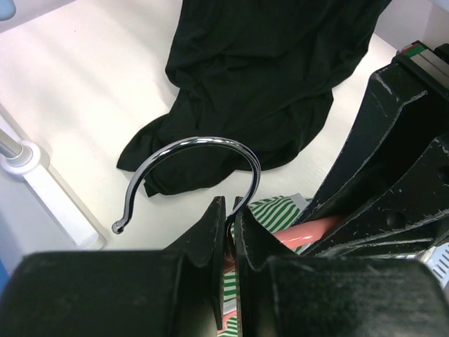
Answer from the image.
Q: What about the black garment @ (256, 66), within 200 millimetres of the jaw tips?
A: no
